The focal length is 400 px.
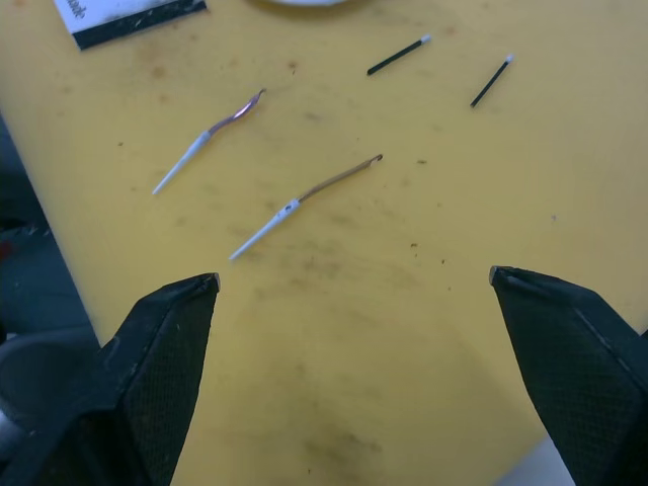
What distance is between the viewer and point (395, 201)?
0.210m

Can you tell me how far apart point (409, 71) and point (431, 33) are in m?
0.039

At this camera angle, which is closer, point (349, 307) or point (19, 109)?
point (349, 307)

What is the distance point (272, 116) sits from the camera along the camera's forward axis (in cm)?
22.6

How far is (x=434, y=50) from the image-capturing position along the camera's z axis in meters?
0.255

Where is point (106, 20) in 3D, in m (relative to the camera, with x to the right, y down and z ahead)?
(-0.135, -0.136, 0.239)

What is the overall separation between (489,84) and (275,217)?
0.523 ft

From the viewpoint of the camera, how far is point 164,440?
0.069m

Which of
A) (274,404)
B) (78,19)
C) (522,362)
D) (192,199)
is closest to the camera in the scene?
(522,362)

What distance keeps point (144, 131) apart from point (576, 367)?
225 millimetres

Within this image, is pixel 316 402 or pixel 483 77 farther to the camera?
pixel 483 77

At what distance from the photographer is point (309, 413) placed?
16.7 centimetres

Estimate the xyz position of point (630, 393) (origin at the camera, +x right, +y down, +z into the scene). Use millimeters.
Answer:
(46, 23, 59)

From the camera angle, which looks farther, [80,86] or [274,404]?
[80,86]

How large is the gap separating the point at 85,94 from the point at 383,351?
0.719ft

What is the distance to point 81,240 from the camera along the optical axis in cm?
19.3

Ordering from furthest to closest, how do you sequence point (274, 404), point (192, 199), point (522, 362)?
point (192, 199) → point (274, 404) → point (522, 362)

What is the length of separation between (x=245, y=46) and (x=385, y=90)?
93 millimetres

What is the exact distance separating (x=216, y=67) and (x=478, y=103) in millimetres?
161

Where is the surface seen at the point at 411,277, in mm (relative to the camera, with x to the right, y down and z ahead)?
(42, 18, 194)

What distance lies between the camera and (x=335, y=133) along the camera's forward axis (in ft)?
0.736

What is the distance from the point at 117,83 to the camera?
23.1 cm

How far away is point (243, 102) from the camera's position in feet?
0.753
